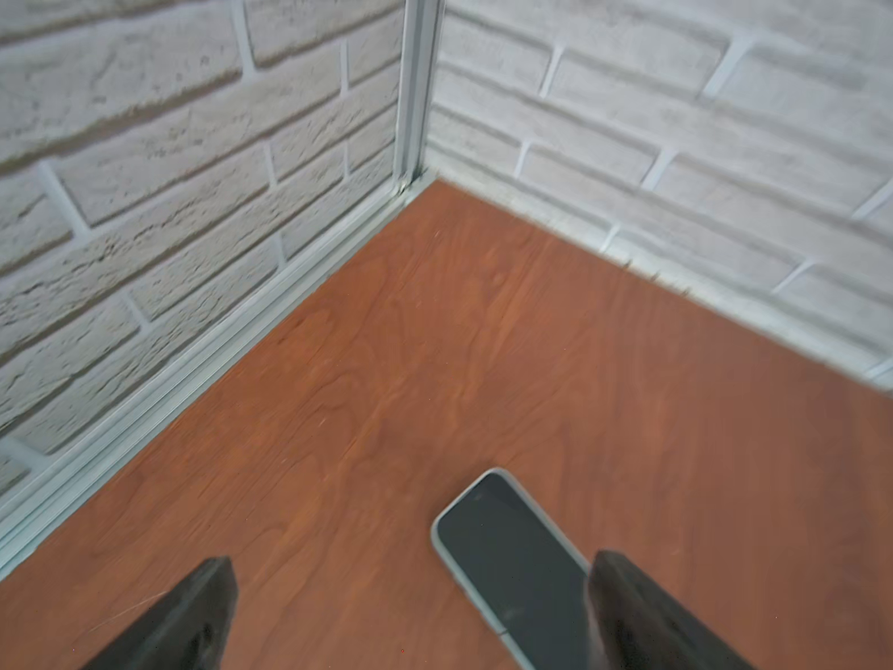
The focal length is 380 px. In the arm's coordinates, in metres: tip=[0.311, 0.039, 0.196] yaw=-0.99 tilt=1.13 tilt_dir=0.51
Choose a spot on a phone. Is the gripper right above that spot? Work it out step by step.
Phone: at (517, 566)
Going straight down, the gripper lands at: (374, 620)
Gap right in the image ≈ 0.096 m
Gap up in the image ≈ 0.029 m
Image right, in the arm's axes = (cos(yaw), sin(yaw)) = (cos(-0.99), sin(-0.99)) = (0.549, -0.836)
Image up, in the arm's axes = (-sin(yaw), cos(yaw)) = (0.836, 0.549)
Move = gap right × image right + gap up × image up = 0.096 × (0.549, -0.836) + 0.029 × (0.836, 0.549) = (0.077, -0.064) m
New position = tip + move = (0.311, 0.039) + (0.077, -0.064) = (0.388, -0.025) m
Length of the move = √(0.077² + (-0.064)²) = 0.100 m
Lined up (within 0.02 m)? 0.100 ≥ 0.02, so no
